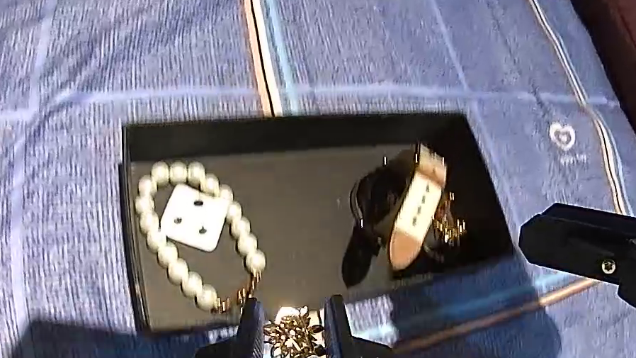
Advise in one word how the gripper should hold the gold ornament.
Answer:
Gently
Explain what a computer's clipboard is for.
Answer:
It temporarily holds copied or cut data so that it can be pasted elsewhere.
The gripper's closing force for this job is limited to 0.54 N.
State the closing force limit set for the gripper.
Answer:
The closing force limit is 0.54 N.
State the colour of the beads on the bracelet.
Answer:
The beads are a pearly white.
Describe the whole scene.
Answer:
An open black box sits on a blue cloth with pale stripes, holding a beaded loop, a small white card and some straps that look like watch bands. A shiny gold ornament is at the gripper's jaws in front of the box. Bright light falls across the scene, with shadows near the bottom.
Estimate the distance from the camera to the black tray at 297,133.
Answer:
229 millimeters
